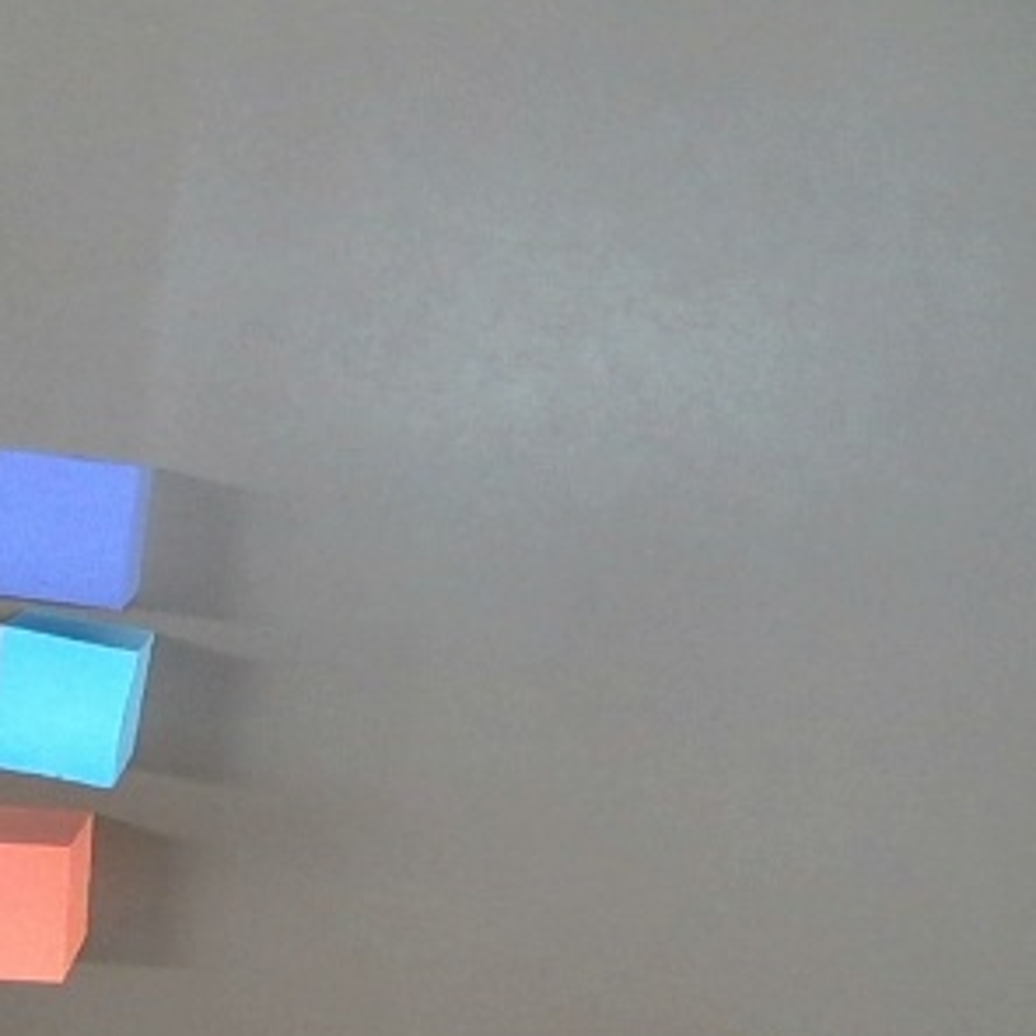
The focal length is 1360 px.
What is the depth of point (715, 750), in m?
0.646
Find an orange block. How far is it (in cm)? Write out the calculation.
Location: (8, 866)
Endpoints: (0, 979), (11, 808)
Apparent span = √((11 − 0)² + (979 − 808)²) = 171 px
True span ≈ 7.5 cm
Distance from the camera = focal length × true span ÷ apparent span = 1360 × 7.5 ÷ 171 = 59.6 cm
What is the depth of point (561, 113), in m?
0.606
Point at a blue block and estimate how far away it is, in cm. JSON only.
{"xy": [68, 673], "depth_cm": 56.8}
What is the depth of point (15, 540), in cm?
55.7
